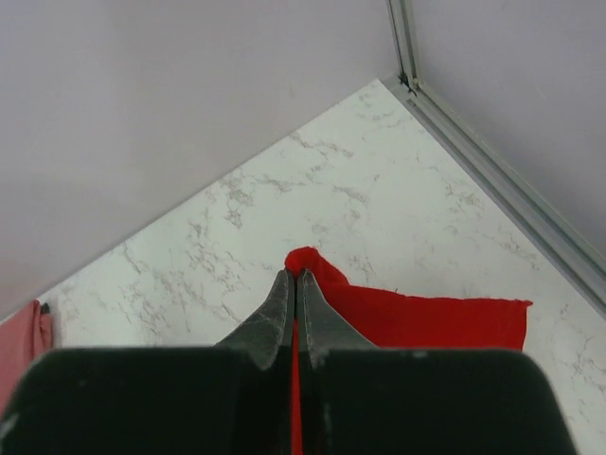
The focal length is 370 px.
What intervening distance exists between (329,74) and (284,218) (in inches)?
10.81

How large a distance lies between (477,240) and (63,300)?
0.81m

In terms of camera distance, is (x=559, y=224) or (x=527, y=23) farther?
(x=559, y=224)

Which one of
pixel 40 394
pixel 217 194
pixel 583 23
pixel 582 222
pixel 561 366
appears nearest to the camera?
pixel 40 394

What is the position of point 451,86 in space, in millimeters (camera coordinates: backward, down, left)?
(-609, -235, -249)

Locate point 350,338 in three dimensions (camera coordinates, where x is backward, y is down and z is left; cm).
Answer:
(-8.2, 2.5, -1.1)

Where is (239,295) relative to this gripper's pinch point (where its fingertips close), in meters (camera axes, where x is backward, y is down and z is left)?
(-0.468, 0.091, 0.102)

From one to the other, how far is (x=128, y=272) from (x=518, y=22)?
744 mm

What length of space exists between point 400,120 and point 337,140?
11.5 centimetres

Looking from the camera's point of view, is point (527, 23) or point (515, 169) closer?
point (527, 23)

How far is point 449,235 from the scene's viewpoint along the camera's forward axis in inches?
20.72

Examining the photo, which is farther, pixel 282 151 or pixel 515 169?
pixel 282 151

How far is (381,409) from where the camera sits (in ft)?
0.10

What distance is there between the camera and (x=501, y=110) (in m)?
0.51

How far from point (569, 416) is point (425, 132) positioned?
0.43m

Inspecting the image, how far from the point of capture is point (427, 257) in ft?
1.72

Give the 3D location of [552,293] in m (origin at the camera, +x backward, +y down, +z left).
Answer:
(-0.447, 0.079, -0.307)

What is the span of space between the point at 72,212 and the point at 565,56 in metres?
0.77

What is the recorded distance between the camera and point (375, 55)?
673mm

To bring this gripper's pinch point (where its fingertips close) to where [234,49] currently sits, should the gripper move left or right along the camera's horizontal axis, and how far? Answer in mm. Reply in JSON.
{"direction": "left", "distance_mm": 101}

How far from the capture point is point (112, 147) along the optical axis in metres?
0.61

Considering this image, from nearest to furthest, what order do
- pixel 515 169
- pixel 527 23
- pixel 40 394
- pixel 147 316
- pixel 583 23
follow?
pixel 40 394
pixel 583 23
pixel 527 23
pixel 515 169
pixel 147 316

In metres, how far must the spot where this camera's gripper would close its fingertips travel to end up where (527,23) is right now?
0.41

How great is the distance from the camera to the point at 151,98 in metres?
0.58

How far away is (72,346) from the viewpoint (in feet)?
2.33

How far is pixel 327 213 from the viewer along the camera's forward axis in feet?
2.04

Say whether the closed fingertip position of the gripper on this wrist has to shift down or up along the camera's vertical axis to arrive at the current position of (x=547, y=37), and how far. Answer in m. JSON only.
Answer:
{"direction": "up", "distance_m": 0.212}
